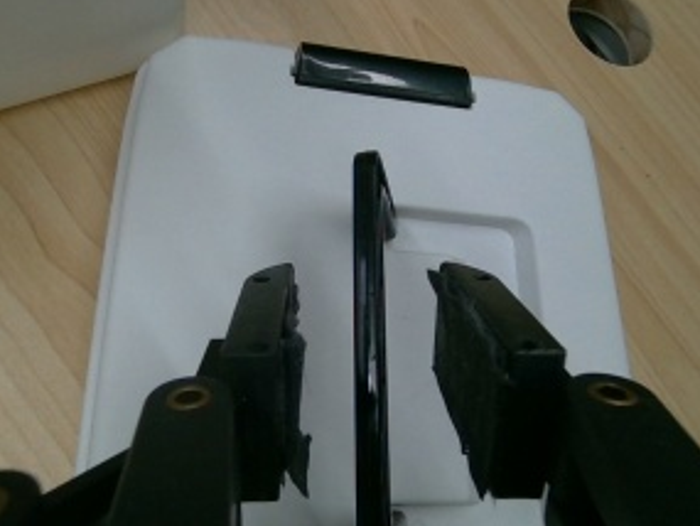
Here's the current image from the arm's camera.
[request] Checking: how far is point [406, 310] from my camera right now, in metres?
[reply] 0.183 m
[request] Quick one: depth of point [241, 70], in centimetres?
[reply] 19.7 cm
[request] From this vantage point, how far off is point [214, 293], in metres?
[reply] 0.165 m
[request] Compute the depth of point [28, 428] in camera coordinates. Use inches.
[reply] 6.3 in
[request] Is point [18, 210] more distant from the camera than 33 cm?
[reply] No
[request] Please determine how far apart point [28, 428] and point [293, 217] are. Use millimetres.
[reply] 107 mm
